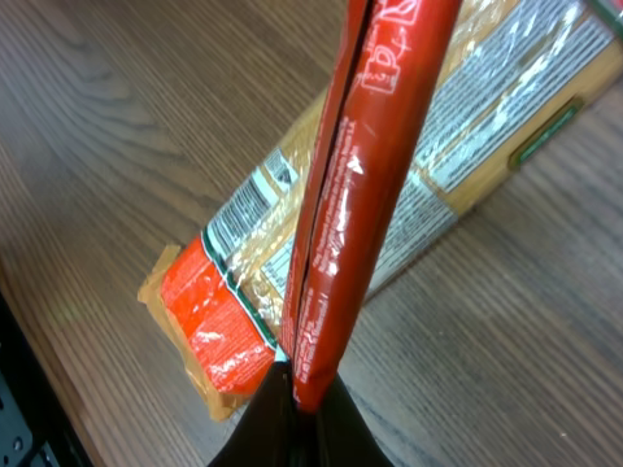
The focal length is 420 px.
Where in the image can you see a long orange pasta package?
[286, 247]

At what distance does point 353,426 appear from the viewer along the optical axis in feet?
0.213

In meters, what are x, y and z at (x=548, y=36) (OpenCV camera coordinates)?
(0.081, -0.067, 0.143)

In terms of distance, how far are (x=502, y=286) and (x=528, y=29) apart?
99 mm

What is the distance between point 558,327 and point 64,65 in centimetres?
35.9

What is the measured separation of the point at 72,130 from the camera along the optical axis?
0.307 m

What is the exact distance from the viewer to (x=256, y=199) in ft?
0.653

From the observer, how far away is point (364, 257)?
6.6 cm

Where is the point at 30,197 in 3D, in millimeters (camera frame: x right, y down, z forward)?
(-221, -28, 328)

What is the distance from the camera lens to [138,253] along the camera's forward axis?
0.273 m

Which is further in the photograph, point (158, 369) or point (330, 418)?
point (158, 369)

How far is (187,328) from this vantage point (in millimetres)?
214

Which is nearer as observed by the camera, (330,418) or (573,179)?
(330,418)

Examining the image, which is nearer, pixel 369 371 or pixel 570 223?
pixel 570 223

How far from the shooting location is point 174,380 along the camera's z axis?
25.7 centimetres

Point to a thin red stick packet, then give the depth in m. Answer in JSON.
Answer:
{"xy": [366, 195], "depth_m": 0.062}

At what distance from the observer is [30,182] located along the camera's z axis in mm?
328

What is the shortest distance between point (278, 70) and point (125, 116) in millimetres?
120

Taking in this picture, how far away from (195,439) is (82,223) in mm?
168
